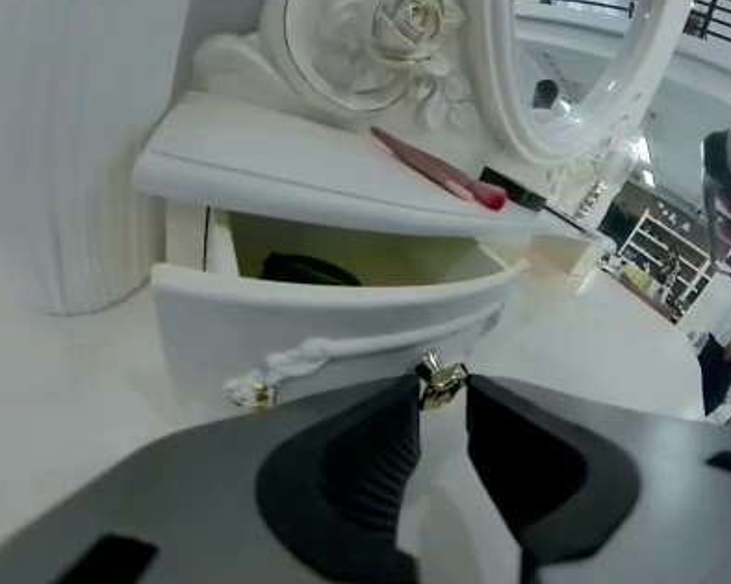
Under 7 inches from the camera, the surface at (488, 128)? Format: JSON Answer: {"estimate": false}
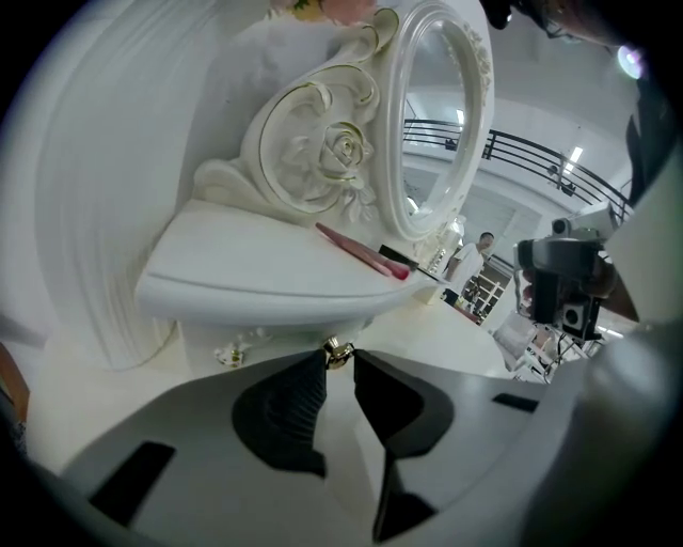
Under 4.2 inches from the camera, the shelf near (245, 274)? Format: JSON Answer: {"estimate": true}
